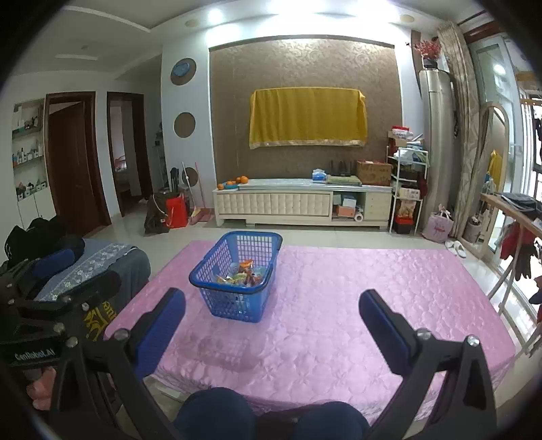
What is the depth value of the point at x=380, y=318, in millimeters? Answer in a sentence. The point at x=380, y=318 sits 86 mm from the camera.
whether the point at x=160, y=241 is farther from the viewer than the point at x=291, y=403
(yes/no) yes
distance camera the point at x=287, y=266
(Unit: millimeters) Answer in a sentence. The depth of the point at x=287, y=266 is 666 mm.
Compute the depth of the point at x=223, y=259 in camera coordinates. (Unit: millimeters) Answer in a sentence. Along the camera's viewing axis, the point at x=223, y=259 is 587 mm out.
Give the depth of the point at x=271, y=102 relative to the camera. (Unit: millimeters) Answer in a sentence. The point at x=271, y=102 is at a depth of 1725 mm.
Estimate depth: the point at x=157, y=262. (Unit: millimeters) Answer in a sentence. Seen from the camera, the point at x=157, y=262 lies at a depth of 1477 mm.
